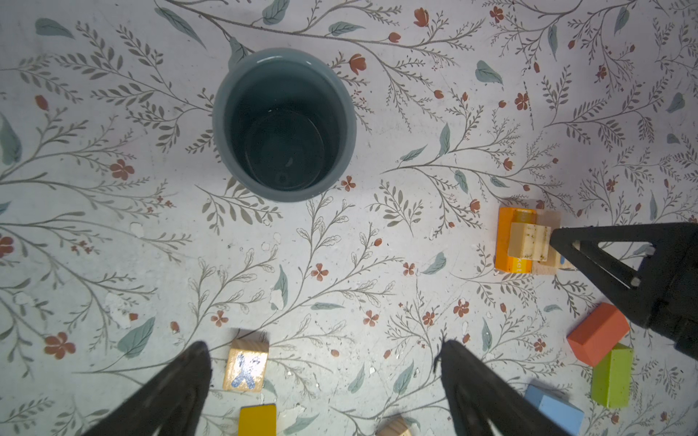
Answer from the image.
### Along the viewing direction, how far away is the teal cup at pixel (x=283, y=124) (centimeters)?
Close to 19.7 centimeters.

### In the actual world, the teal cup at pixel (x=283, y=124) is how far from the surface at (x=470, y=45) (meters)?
Somewhere around 0.195 meters.

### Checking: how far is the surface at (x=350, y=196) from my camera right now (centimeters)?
Looks like 21.7 centimeters.

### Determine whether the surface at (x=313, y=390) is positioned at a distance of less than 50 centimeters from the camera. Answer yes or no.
Yes.

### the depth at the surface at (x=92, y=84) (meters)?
Close to 0.178 meters.

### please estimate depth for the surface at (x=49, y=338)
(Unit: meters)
0.178 meters or so.

